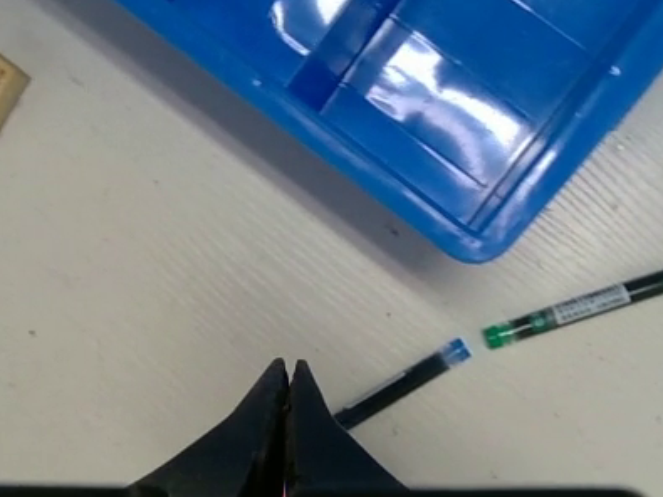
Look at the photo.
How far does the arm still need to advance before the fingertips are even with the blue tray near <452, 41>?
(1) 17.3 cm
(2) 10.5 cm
1
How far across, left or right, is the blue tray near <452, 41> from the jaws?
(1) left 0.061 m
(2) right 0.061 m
2
